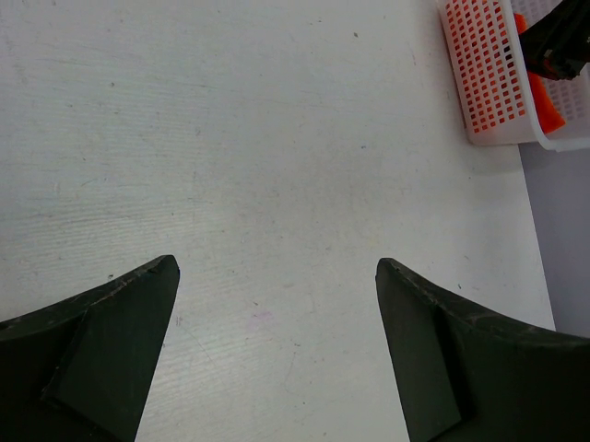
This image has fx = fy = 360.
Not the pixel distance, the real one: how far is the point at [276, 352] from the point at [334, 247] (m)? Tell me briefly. Close to 0.116 m.
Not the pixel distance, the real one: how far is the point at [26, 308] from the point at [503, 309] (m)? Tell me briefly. Close to 0.586 m.
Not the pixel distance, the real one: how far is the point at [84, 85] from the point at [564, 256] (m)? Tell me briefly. Close to 0.775 m.
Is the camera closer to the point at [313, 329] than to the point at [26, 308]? no
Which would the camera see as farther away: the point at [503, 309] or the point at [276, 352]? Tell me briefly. The point at [503, 309].
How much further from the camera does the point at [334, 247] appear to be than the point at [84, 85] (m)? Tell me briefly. The point at [334, 247] is 0.110 m farther back.
